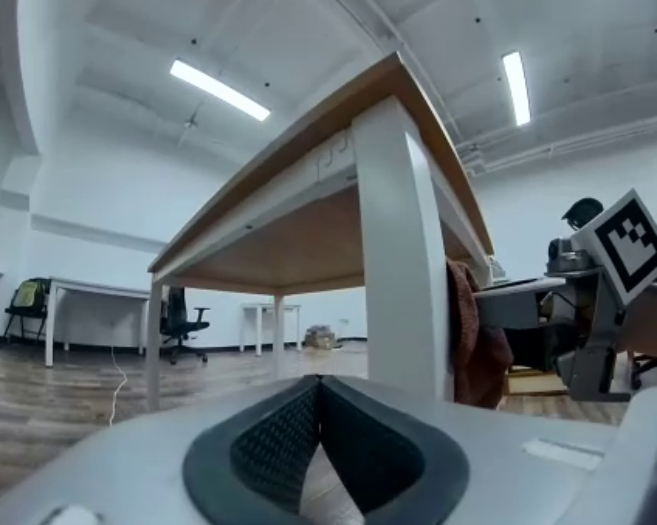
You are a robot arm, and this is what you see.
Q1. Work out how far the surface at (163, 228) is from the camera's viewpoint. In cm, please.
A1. 262.9 cm

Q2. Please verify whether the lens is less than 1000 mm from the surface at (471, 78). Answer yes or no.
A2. no

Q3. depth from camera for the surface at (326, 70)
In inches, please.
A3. 95.5 in

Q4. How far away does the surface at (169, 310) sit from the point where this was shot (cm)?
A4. 215.6 cm

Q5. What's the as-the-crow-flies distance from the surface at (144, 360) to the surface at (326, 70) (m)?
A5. 3.951 m

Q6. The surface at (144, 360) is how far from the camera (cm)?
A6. 195.8 cm

